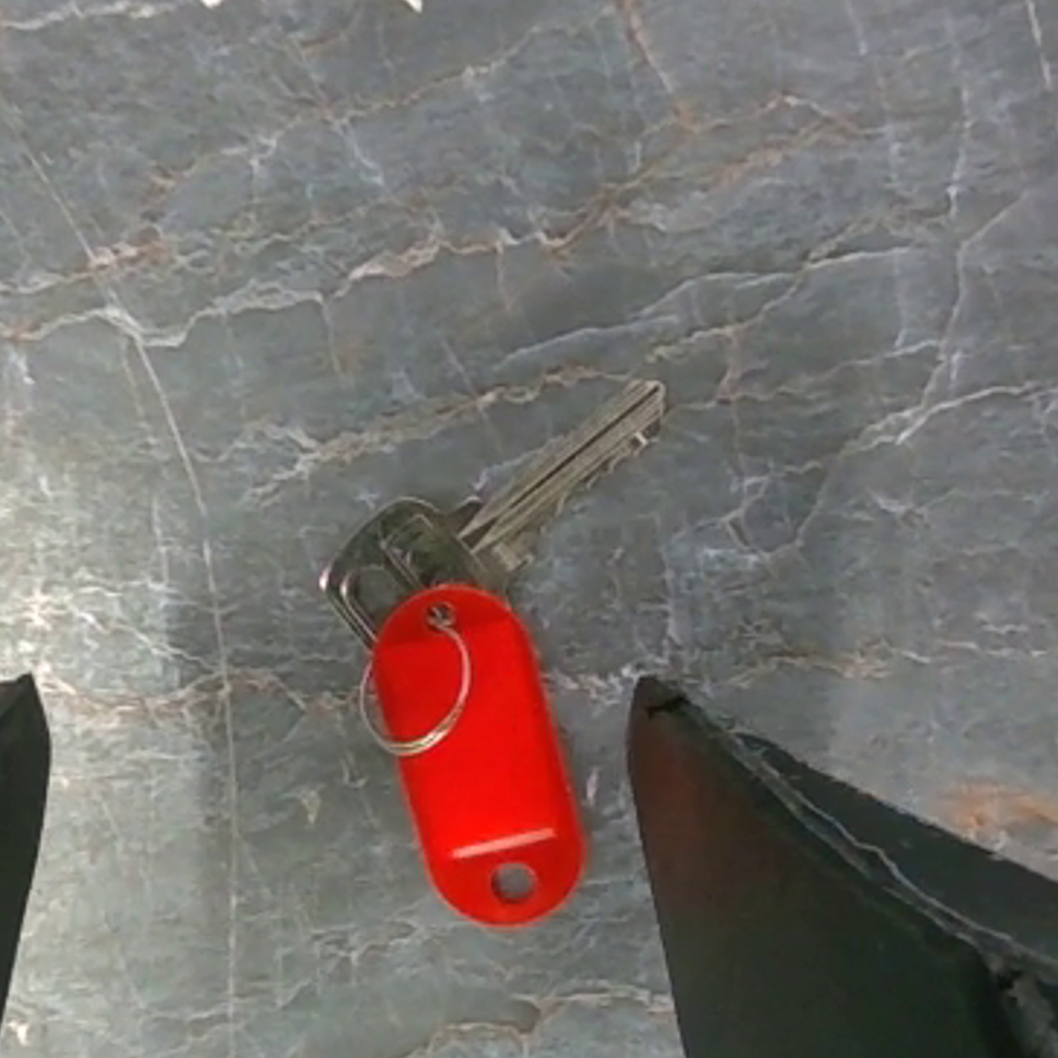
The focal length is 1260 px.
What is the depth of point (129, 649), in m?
0.179
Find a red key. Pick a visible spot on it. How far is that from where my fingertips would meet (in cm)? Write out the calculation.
Where the fingertips would meet: pixel (335, 707), depth ≈ 15.0 cm
Red key: pixel (469, 733), depth ≈ 16.7 cm
Ahead = object depth − fingertip depth = 16.7 − 15.0 = 1.7 cm
Right of the fingertips ≈ 1.8 cm
Down from the fingertips ≈ 0.6 cm
Straight-line distance = √(ahead² + right² + down²) = √(1.7² + 1.8² + 0.6²) = 2.5 cm
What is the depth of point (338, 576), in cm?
17.5
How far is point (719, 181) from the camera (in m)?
0.163
